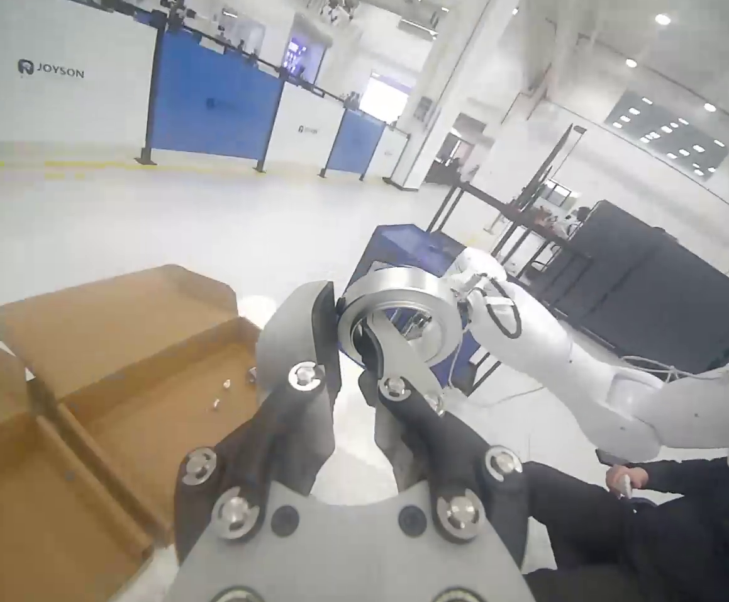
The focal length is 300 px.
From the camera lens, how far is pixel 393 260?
4.163ft

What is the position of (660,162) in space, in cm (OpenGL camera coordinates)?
(569.5, 267.7, -557.9)

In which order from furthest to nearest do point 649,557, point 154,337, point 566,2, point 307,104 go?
point 566,2 → point 307,104 → point 649,557 → point 154,337

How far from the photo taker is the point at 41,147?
2.046 meters

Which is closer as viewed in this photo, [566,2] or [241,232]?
[241,232]

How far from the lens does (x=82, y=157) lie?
2.305 metres

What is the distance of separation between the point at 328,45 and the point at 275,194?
452.2 cm

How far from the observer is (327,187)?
181.53 inches

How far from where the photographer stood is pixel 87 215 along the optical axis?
1806 millimetres

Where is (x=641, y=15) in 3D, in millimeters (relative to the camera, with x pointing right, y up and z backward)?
(4702, 4849, -4617)

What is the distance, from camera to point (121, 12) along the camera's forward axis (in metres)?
1.959

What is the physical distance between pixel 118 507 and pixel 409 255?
3.672ft

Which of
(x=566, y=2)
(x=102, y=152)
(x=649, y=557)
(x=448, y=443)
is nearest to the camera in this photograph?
(x=448, y=443)

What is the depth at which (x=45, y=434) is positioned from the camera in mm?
310

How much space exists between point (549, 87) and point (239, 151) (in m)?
6.467

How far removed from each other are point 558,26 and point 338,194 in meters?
5.387

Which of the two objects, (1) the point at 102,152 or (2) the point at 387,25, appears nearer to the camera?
(1) the point at 102,152

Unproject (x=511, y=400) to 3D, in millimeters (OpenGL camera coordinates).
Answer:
(1116, -755, -2259)

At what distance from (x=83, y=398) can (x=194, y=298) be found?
0.297 metres

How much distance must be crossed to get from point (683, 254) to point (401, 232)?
13.478 ft

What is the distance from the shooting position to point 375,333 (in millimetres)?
120

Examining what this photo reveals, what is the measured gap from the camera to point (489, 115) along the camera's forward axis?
650.5 centimetres
